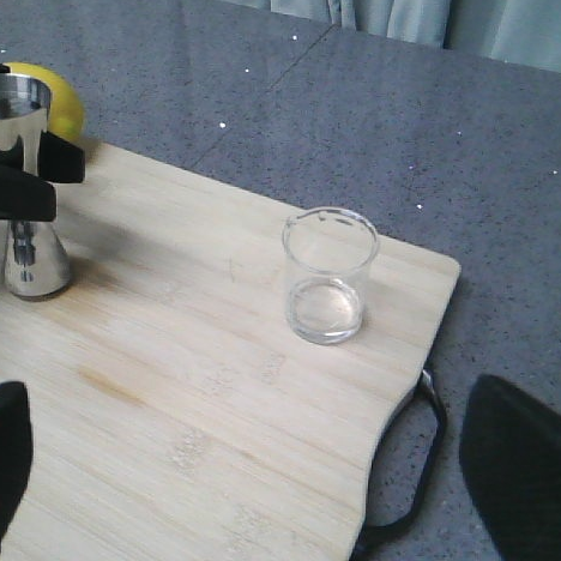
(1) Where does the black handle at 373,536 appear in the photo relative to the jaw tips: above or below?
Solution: The black handle at 373,536 appears below the jaw tips in the photo.
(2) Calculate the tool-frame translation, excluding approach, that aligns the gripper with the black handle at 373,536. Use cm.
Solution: Go 5.1 cm to the right and 12.9 cm down.
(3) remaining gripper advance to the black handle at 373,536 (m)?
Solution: Around 0.097 m forward.
